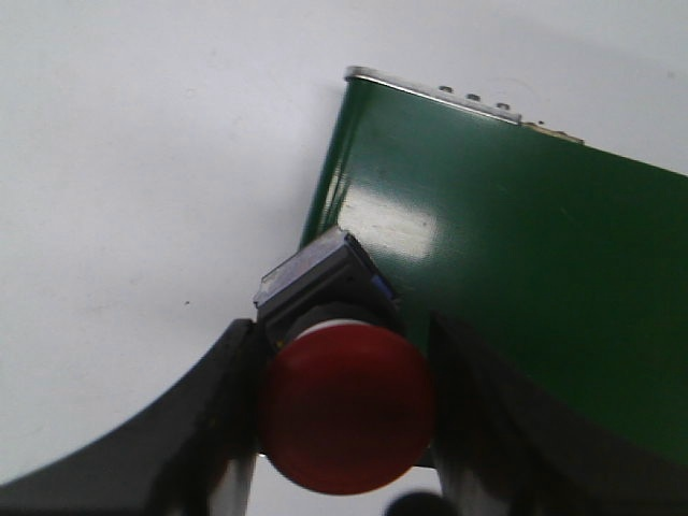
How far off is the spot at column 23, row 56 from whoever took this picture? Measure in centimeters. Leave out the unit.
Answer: 28.8
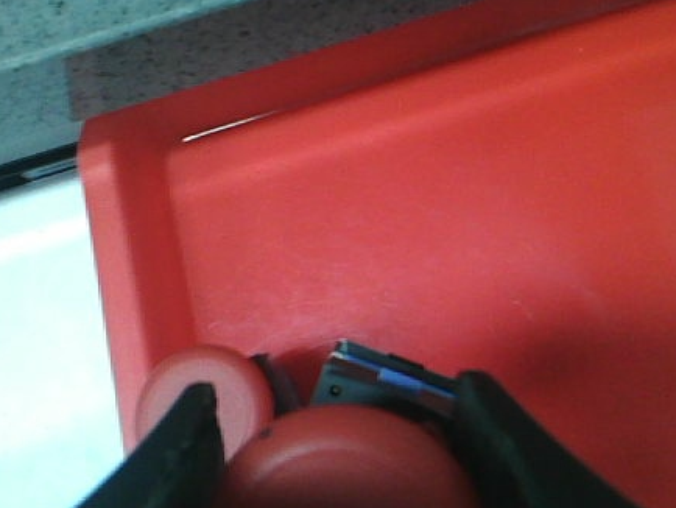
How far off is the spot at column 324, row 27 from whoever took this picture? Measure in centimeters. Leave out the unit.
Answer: 24.0
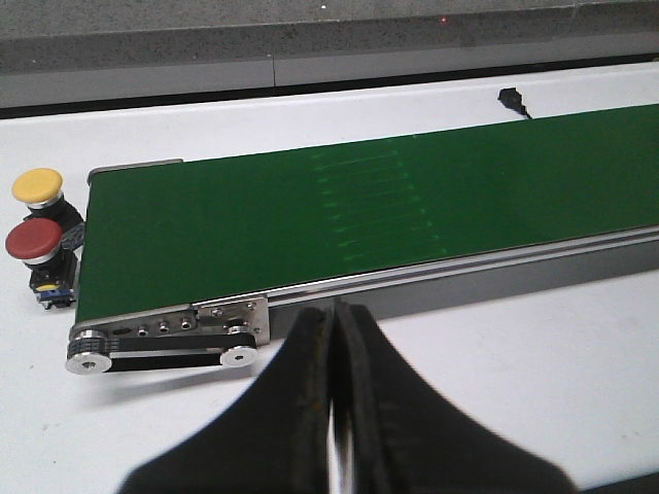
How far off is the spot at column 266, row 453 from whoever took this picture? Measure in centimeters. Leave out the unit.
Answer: 6.2
